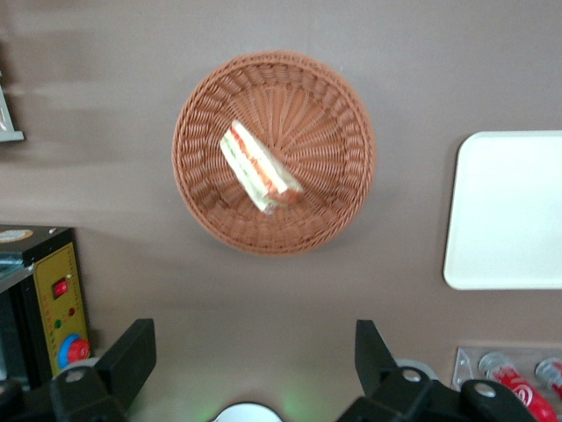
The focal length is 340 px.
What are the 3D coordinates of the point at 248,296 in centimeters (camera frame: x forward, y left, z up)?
(61.7, 6.4, -14.6)

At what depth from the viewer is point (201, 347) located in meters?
0.65

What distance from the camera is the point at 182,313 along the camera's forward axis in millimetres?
630

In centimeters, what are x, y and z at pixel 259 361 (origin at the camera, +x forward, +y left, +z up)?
(65.5, 4.6, -28.1)

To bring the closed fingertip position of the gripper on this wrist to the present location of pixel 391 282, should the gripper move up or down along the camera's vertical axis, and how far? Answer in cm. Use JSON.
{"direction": "down", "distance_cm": 6.6}

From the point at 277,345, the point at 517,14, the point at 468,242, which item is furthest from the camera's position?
the point at 277,345

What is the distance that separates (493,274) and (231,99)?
1.744 ft

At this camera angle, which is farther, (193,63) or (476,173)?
(476,173)

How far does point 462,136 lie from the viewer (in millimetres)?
530

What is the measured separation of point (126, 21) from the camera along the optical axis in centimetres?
49.6

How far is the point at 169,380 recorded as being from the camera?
0.67 metres

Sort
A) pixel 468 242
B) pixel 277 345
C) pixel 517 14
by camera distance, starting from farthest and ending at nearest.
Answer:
pixel 277 345
pixel 468 242
pixel 517 14

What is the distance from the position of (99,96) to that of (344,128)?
0.38m

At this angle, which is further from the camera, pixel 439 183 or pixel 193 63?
pixel 439 183

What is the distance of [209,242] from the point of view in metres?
0.59

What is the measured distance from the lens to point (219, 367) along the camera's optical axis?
26.03 inches

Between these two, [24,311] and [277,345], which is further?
[277,345]

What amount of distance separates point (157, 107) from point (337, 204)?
0.32 metres

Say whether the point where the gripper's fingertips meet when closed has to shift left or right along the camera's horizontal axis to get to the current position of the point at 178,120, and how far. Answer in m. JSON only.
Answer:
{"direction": "left", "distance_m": 0.136}

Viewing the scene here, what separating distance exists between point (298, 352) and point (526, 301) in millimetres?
424

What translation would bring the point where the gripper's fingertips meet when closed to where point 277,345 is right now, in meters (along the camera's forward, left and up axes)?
(0.480, -0.002, -0.192)

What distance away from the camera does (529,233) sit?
0.57 m

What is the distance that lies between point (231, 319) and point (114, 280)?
0.22 meters

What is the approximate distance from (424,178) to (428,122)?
88 millimetres

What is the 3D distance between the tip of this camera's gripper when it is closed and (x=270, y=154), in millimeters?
352

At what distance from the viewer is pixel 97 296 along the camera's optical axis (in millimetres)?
624

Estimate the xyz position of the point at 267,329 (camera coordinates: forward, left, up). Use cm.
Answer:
(63.4, 3.0, -21.1)
